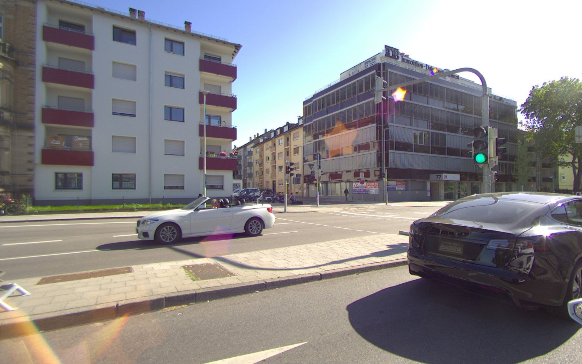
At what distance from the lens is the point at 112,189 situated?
22.6 m

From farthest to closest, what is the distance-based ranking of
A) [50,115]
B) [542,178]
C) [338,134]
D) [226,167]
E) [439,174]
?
[542,178] → [338,134] → [439,174] → [226,167] → [50,115]

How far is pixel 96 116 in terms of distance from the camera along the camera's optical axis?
22159 mm

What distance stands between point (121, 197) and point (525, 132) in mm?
59757

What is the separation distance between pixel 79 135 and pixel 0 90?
4.69 meters

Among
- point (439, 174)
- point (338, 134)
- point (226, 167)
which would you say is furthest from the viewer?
point (338, 134)

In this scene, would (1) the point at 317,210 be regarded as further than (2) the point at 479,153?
Yes

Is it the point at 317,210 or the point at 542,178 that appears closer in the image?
the point at 317,210

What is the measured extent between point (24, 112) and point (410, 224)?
2591 centimetres

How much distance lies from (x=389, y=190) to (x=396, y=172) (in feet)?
8.24

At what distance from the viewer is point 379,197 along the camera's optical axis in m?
37.5

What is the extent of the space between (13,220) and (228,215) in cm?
1373

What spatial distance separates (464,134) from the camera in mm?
45810

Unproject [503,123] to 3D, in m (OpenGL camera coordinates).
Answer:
(36.76, 10.21, -52.29)

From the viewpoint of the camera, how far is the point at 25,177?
2000cm

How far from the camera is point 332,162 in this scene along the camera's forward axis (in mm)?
44907

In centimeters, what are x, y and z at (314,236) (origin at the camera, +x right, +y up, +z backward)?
(64, -153, -910)

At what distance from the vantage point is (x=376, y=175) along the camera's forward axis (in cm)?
3769

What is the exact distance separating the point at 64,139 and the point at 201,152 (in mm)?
10017

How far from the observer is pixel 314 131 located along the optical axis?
161 ft

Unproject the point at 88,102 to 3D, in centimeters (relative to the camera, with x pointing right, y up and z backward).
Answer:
(-1574, 601, -2297)

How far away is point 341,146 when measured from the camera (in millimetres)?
43458
